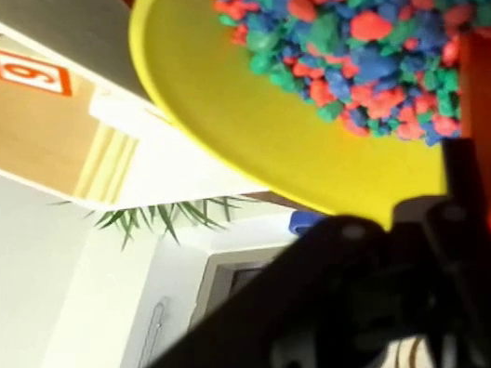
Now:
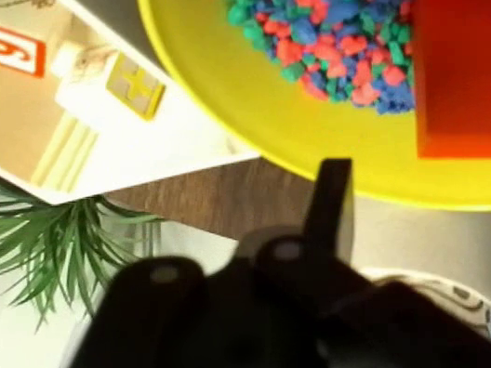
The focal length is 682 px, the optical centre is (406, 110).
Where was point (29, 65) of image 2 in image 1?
[55, 86]
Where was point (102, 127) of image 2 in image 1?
[140, 134]
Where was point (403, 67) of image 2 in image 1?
[451, 118]
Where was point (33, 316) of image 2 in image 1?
[119, 234]
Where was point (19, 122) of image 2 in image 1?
[55, 134]
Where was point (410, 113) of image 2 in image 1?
hidden
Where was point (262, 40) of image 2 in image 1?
[292, 83]
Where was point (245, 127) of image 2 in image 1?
[278, 176]
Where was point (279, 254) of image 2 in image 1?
on the gripper
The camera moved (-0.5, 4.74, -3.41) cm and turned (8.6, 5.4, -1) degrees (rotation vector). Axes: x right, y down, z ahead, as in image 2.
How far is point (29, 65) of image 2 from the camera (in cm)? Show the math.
In image 1: (55, 86)
Lens distortion: small
With the camera's turn undone = (55, 86) rotated by (-8.6, -5.4, 1) degrees = (-33, 183)
Disparity in y = 183 - 65 = 118 px
Pixels from centre = 183 - 110 = 73 px
Depth = (focal length * move down - pixels from centre * move ahead) / disparity = (682 * 4.74 - 73 * (-3.41)) / 118 = (3232.68 - (-248.93)) / 118 = 3481.61 / 118 = 29.5 cm
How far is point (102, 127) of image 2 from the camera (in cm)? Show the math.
In image 1: (140, 134)
Lens distortion: small
With the camera's turn undone = (140, 134) rotated by (-8.6, -5.4, 1) degrees = (56, 236)
Disparity in y = 236 - 127 = 109 px
Pixels from centre = 236 - 110 = 126 px
Depth = (focal length * move down - pixels from centre * move ahead) / disparity = (682 * 4.74 - 126 * (-3.41)) / 109 = (3232.68 - (-429.66)) / 109 = 3662.34 / 109 = 33.6 cm
